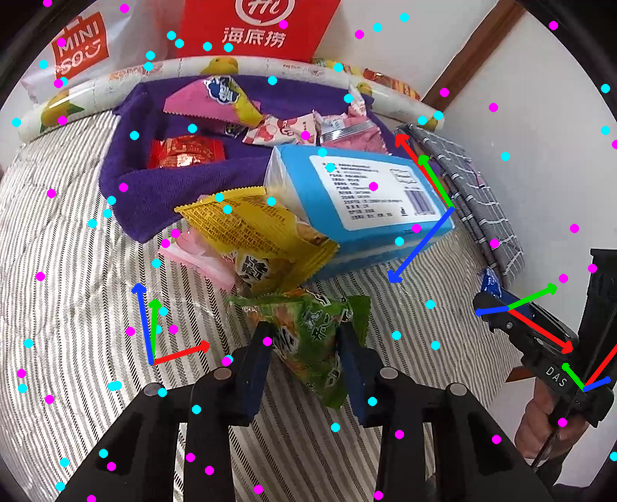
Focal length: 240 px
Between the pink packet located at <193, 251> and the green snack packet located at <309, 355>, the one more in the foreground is the green snack packet.
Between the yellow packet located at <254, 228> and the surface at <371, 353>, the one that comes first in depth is the surface at <371, 353>.
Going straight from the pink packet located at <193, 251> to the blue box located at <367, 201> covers 11.5cm.
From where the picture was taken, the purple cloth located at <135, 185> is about 12.1cm away.
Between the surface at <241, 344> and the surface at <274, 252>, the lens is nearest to the surface at <274, 252>.
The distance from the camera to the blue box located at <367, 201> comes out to 15.0cm.
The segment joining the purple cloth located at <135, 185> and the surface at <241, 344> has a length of 12.7cm.
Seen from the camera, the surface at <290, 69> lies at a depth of 25.8cm.
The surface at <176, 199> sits 14.7cm from the camera.
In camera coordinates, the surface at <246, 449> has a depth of 11.2cm.
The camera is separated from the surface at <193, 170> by 14.3cm.
